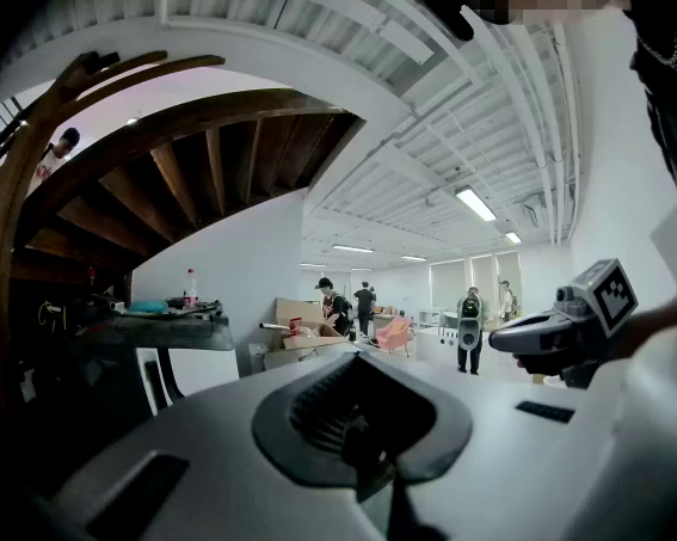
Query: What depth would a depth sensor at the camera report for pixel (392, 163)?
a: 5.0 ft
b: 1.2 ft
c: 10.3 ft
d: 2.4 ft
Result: a
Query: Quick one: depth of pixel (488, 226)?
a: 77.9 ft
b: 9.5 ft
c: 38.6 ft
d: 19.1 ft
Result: b
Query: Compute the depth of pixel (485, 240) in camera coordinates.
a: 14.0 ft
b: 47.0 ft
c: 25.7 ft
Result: a
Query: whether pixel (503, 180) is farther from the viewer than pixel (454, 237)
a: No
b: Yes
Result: a
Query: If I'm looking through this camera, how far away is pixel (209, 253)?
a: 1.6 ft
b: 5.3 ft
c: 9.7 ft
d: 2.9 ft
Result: b
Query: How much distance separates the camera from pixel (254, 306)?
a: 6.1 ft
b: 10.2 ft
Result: a
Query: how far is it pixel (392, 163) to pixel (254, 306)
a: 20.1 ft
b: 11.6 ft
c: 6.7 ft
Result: c
